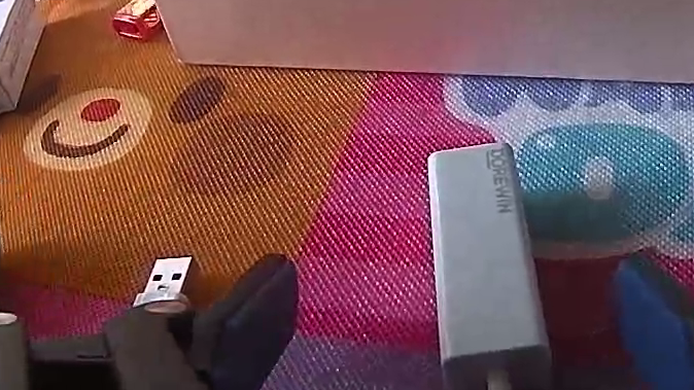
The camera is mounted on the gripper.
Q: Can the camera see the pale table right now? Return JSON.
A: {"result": false}
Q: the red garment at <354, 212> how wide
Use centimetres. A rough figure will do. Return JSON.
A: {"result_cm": null}
